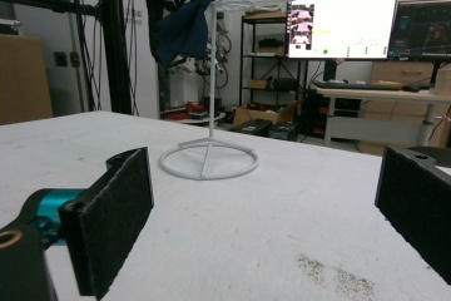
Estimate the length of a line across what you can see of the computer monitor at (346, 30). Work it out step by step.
Real size ≈ 58.3 cm
Opposite edges: (286, 30), (390, 30)
Apparent size = 390 − 286 = 104 px
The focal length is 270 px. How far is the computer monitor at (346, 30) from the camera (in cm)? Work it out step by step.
Depth = focal length × real size ÷ apparent size = 270 × 58.3 ÷ 104 = 151.4 cm
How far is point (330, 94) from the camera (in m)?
1.364
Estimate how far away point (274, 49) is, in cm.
303.0
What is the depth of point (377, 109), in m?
2.321
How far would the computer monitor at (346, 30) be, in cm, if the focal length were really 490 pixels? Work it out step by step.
Depth = focal length × real size ÷ apparent size = 490 × 58.3 ÷ 104 = 274.7 cm
